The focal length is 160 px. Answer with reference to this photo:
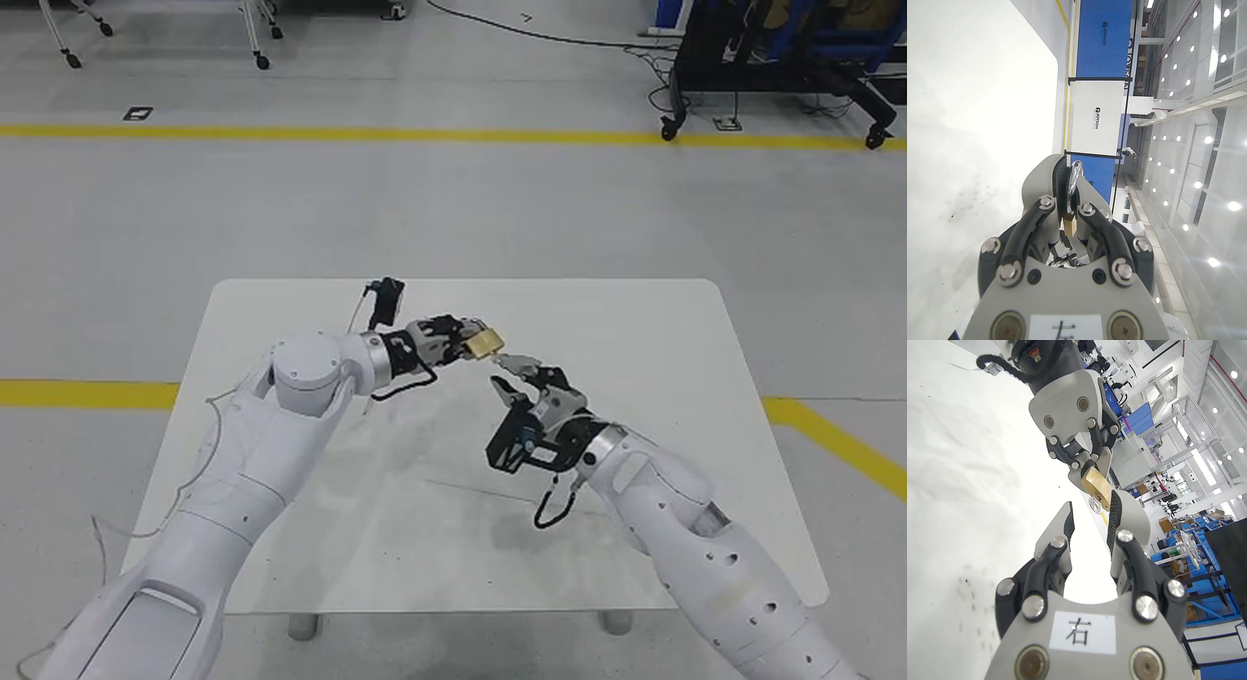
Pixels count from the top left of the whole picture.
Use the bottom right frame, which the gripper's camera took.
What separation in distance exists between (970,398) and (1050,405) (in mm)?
314

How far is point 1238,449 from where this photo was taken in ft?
13.672

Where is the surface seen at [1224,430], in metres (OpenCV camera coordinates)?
(4.824, -2.605, 4.420)

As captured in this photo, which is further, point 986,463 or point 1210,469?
point 1210,469

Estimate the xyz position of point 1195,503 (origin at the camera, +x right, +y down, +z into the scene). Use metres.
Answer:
(4.225, -0.213, 5.160)

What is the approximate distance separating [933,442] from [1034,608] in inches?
12.30

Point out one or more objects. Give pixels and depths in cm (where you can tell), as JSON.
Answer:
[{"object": "brass padlock", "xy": [1096, 483], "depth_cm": 16.0}, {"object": "silver key", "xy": [1096, 504]}]

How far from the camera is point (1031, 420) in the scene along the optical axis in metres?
0.471

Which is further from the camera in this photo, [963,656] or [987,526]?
[987,526]

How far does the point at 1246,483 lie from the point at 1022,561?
6601 millimetres

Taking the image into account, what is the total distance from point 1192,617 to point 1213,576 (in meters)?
0.875

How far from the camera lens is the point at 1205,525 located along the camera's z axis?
3694 mm

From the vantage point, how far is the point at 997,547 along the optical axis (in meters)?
0.251

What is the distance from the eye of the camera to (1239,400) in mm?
3380

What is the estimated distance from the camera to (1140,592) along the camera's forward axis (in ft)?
0.207

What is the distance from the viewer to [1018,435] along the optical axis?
1.299 ft

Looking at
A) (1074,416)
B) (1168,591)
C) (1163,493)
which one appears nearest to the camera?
(1168,591)

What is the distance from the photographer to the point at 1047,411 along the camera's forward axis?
14.6 centimetres
